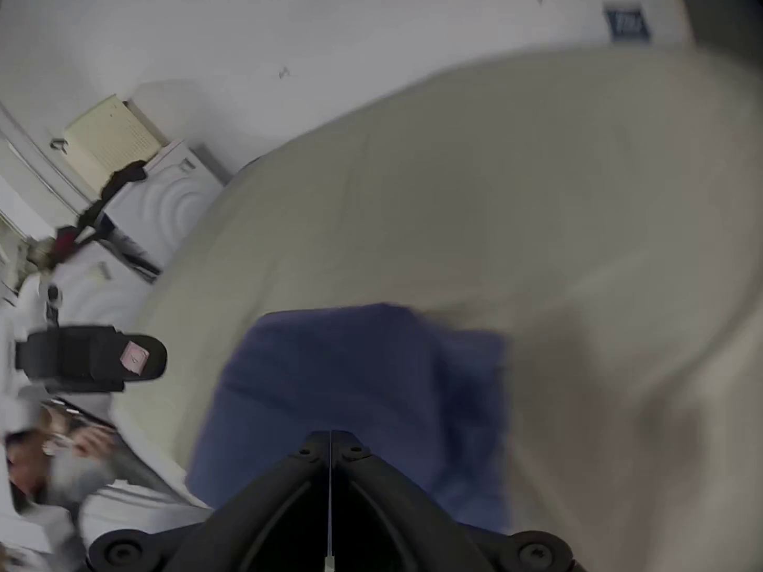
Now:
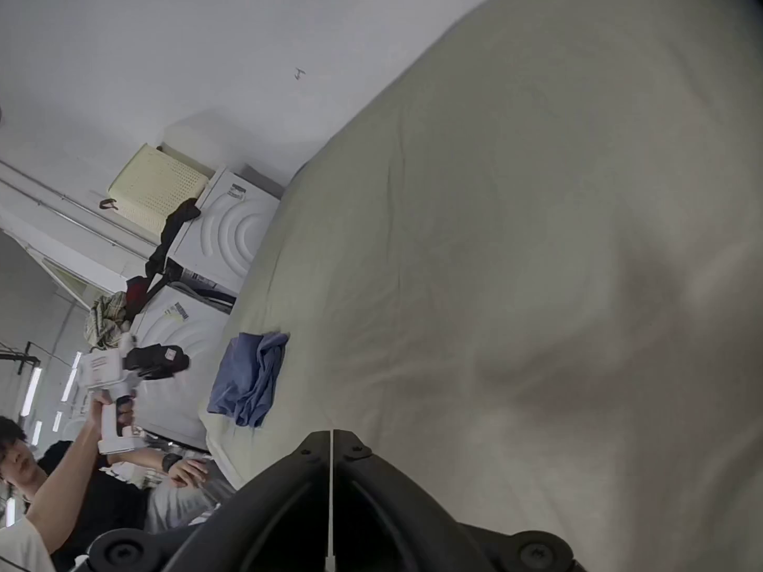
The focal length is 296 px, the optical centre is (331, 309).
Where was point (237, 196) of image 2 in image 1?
[185, 171]
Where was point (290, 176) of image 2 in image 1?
[240, 165]
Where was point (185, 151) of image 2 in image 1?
[148, 113]
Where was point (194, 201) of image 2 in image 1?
[142, 164]
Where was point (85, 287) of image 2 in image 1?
[8, 231]
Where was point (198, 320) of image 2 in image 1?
[119, 284]
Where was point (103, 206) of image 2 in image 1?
[53, 145]
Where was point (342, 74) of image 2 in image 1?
[324, 83]
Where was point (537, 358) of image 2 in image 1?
[464, 320]
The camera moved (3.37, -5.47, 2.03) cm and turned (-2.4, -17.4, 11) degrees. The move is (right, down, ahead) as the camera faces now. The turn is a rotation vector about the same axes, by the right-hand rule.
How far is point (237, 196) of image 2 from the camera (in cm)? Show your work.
Match in image 1: (185, 171)
Lens distortion: too large to triangulate
Depth by eye ~ 131.0 cm
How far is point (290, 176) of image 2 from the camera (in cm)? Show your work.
Match in image 1: (240, 165)
Lens distortion: too large to triangulate
Depth by eye ~ 144.3 cm
